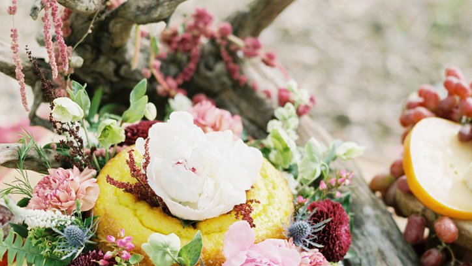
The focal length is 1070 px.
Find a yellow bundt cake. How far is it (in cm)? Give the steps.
Position in the image: (211, 229)
Opposite edges: (94, 212), (291, 214)
Size in pixels = √((291 − 94)² + (214 − 212)²) = 197 px
True size ≈ 19.9 cm
Depth = focal length × true size / size in pixels = 1070 × 19.9 / 197 = 108.1 cm
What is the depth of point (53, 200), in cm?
104.5
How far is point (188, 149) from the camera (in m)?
1.029
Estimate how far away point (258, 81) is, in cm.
136.7
